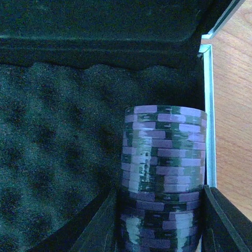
Query: Please say distance from gripper finger tip until the foam at 52,158.
(A) 3 cm (B) 6 cm
Result: (B)
